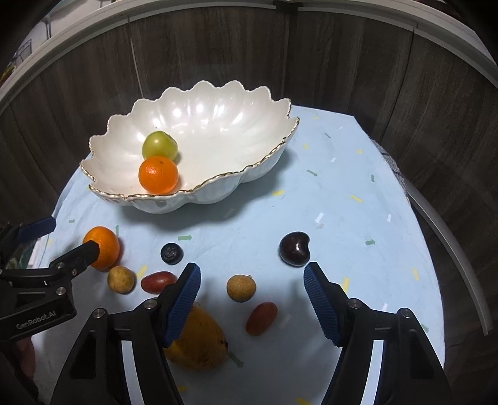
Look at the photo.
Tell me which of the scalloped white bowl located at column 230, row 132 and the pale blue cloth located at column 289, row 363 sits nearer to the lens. the pale blue cloth
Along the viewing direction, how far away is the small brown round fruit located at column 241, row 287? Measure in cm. 13.9 centimetres
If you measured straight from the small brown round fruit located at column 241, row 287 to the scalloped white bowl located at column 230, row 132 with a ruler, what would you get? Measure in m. 0.236 metres
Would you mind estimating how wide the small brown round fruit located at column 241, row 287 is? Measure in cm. 2.3 centimetres
